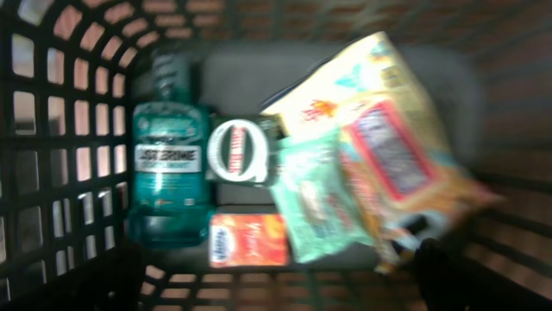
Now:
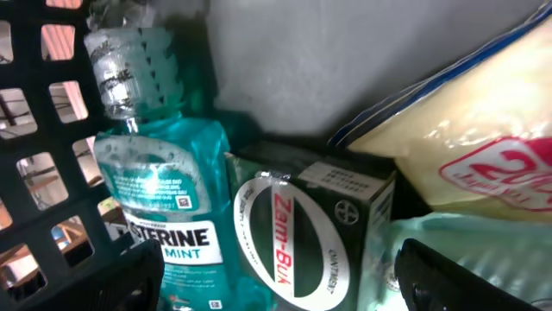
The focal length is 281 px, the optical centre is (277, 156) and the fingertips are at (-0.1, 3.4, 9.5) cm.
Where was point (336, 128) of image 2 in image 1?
[255, 110]
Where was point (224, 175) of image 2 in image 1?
[207, 125]
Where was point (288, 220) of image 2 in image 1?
[241, 136]
